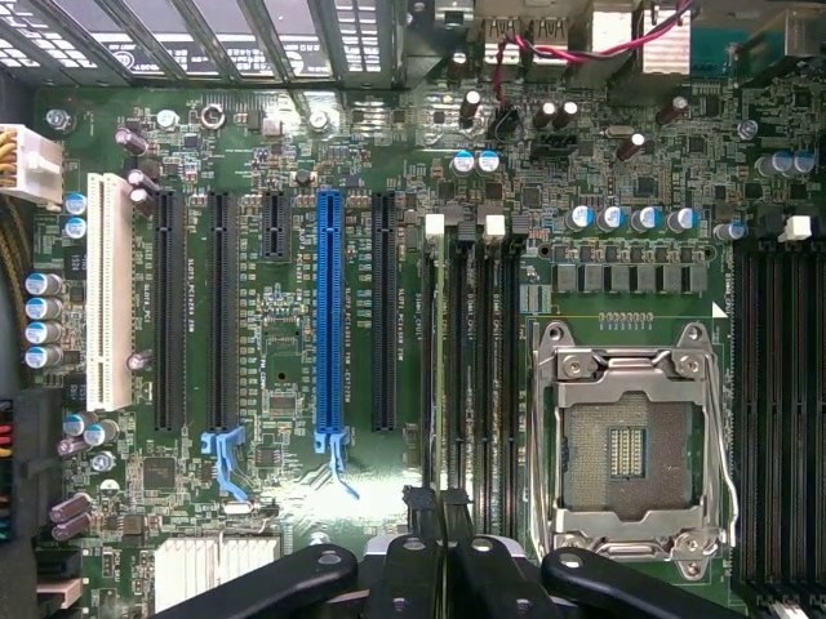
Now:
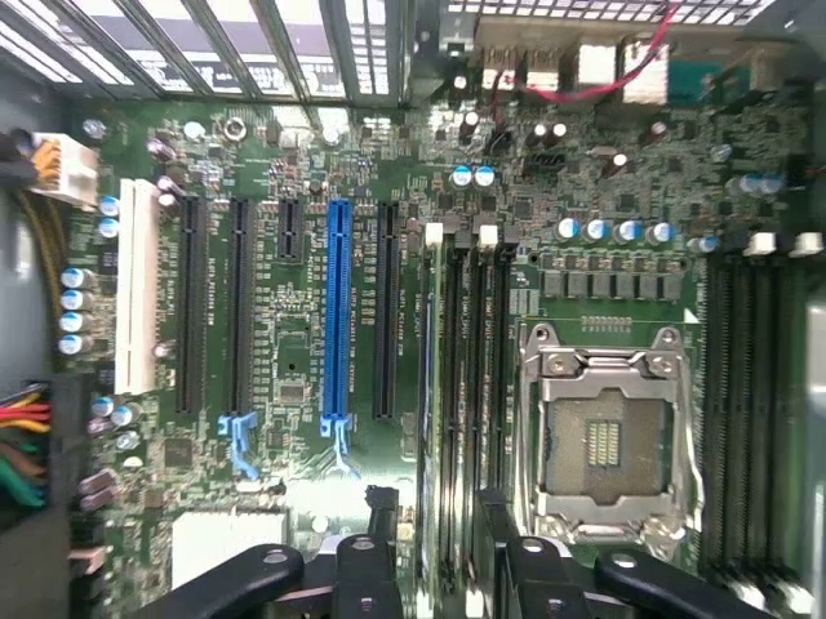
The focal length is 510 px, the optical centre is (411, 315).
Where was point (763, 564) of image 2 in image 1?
[806, 581]
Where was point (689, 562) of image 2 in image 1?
[723, 579]
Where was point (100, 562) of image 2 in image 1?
[75, 596]
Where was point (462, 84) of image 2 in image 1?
[462, 60]
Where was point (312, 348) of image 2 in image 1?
[304, 355]
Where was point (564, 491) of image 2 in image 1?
[585, 506]
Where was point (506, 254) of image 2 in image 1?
[515, 246]
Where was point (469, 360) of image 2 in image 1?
[476, 364]
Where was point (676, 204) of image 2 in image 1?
[700, 187]
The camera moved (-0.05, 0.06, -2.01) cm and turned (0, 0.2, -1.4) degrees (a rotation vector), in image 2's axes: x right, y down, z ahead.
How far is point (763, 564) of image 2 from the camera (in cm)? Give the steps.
Match in image 1: (806, 581)
Lens distortion: small
Corrected for the turn = (806, 581) rotated by (0, -0.2, 1.4) degrees = (797, 590)
Shift in x = 797 - 763 = 34 px
Pixels from centre = 797 - 411 = 386 px
Depth = (focal length * move right - pixels from centre * move ahead) / shift = (510 * (-0.05) - 386 * (-2.01)) / 34 = (-25.5 - (-775.86)) / 34 = 750.36 / 34 = 22.1 cm
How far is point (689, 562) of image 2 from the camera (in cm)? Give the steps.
Match in image 1: (723, 579)
Lens distortion: small
Corrected for the turn = (723, 579) rotated by (0, -0.2, 1.4) degrees = (714, 586)
Shift in x = 714 - 689 = 25 px
Pixels from centre = 714 - 411 = 303 px
Depth = (focal length * move right - pixels from centre * move ahead) / shift = (510 * (-0.05) - 303 * (-2.01)) / 25 = (-25.5 - (-609.03)) / 25 = 583.53 / 25 = 23.3 cm
